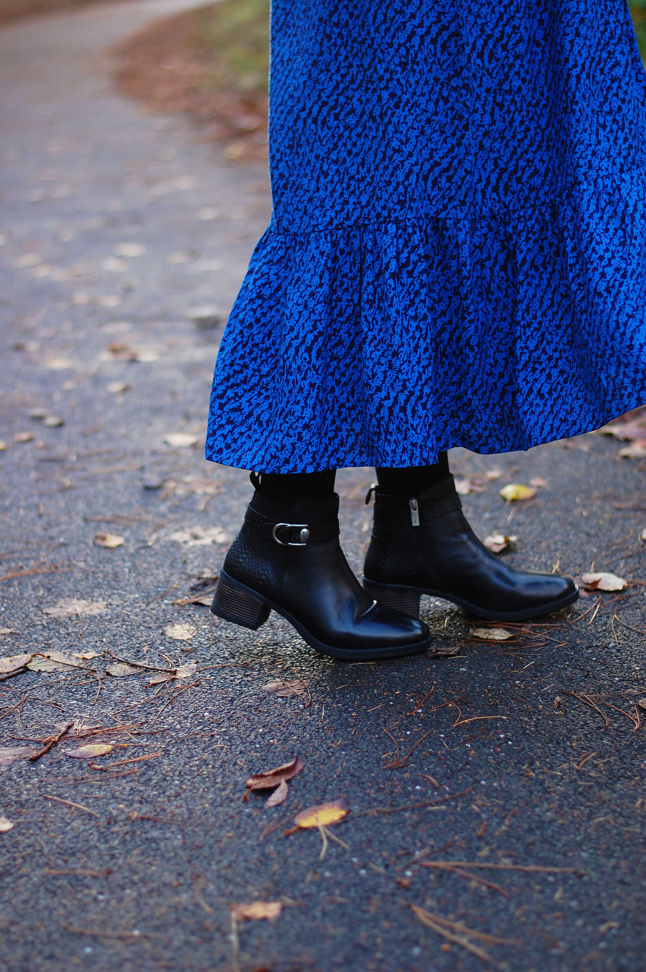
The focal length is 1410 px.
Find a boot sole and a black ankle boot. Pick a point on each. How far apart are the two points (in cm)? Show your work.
Boot sole: pixel (261, 608), depth ≈ 167.7 cm
Black ankle boot: pixel (308, 584), depth ≈ 164.5 cm
Offset across the image ≈ 6.3 cm
Depth offset = 167.7 - 164.5 = 3.2 cm
Straight-line distance = √(offset across the image² + depth offset²) = √(6.3² + 3.2²) = 7.1 cm
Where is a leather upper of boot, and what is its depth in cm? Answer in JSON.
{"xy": [450, 554], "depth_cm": 171.9}
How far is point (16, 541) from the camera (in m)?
2.034
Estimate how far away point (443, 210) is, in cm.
153.4
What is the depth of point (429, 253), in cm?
154.0
